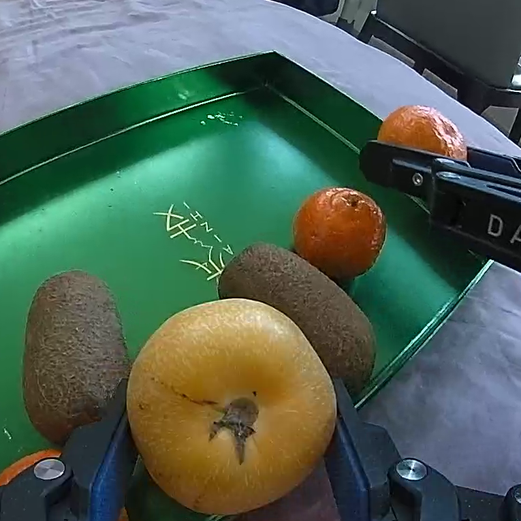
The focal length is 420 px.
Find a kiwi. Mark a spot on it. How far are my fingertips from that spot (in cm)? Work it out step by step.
Where the fingertips would meet: pixel (225, 390), depth ≈ 13.1 cm
Kiwi: pixel (267, 274), depth ≈ 16.7 cm
Ahead = object depth − fingertip depth = 16.7 − 13.1 = 3.6 cm
Right of the fingertips ≈ 1.7 cm
Down from the fingertips ≈ -3.8 cm
Total distance = √(ahead² + right² + down²) = √(3.6² + 1.7² + (-3.8)²) = 5.5 cm
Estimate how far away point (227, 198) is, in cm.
23.3
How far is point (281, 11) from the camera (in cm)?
48.2
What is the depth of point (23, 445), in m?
0.14
